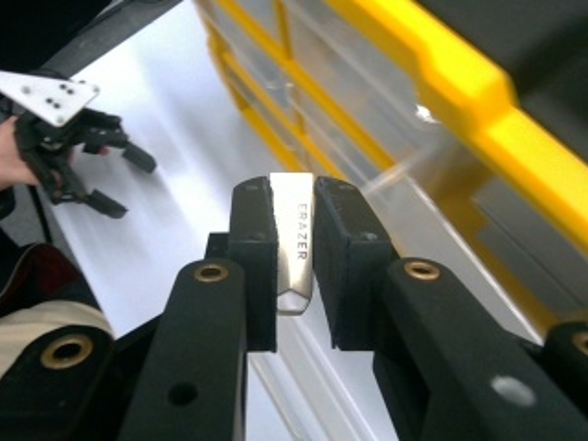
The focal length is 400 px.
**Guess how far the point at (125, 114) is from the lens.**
20.5 inches

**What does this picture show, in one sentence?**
It shows a close view of a black gripper pinching a slim, light-coloured item over a white surface, beside a yellow frame with clear panels.

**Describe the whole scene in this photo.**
A black gripper in the foreground holds a slim, pale item with lettering on it above a white surface. To the right is a yellow frame with clear panels, and on the left a person's hand is next to another black gripper with a white plate.

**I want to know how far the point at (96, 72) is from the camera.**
21.6 inches

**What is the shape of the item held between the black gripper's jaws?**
It is a long, narrow, flat bar shape.

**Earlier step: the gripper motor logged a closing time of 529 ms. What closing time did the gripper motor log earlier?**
529 ms

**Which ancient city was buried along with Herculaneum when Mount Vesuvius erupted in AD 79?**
The city of Pompeii was buried in that eruption.

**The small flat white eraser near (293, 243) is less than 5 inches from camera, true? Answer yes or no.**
yes

